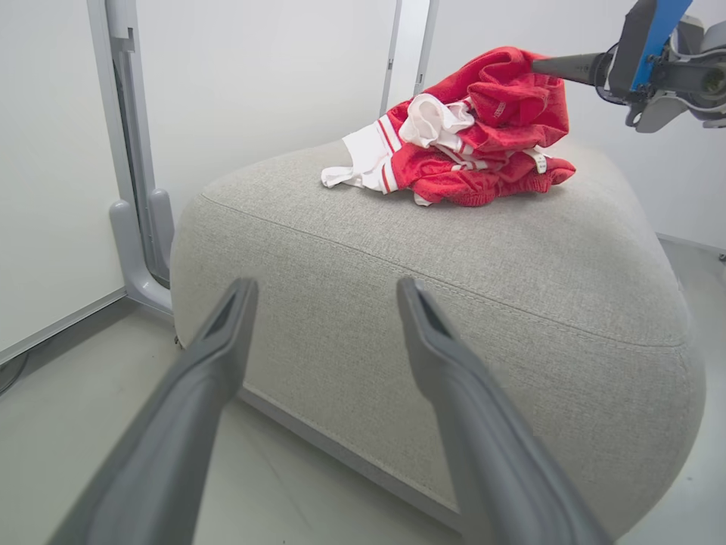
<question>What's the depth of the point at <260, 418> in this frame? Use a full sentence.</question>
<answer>In this image, the depth of the point at <260, 418> is roughly 55.3 cm.</answer>
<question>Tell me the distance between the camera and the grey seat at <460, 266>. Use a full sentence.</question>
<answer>Looking through the camera, the grey seat at <460, 266> is about 31.6 cm away.</answer>
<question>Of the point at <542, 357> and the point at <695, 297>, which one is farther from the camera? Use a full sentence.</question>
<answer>Given the point at <695, 297> and the point at <542, 357>, the farther one from the lens is the point at <695, 297>.</answer>
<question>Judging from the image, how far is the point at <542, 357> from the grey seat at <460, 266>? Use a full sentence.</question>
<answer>The distance separating the point at <542, 357> and the grey seat at <460, 266> is roughly 9.2 cm.</answer>
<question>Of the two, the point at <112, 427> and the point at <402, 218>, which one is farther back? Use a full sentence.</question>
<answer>Ranking the point at <112, 427> and the point at <402, 218> by depth, the farther comes out as the point at <112, 427>.</answer>
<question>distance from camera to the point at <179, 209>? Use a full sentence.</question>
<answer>The camera's distance to the point at <179, 209> comes out to 72.3 cm.</answer>
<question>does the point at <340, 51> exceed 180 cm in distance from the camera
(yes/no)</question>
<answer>no</answer>
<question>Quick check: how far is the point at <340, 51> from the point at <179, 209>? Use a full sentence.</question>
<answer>The segment joining the point at <340, 51> and the point at <179, 209> has a length of 69.3 cm.</answer>
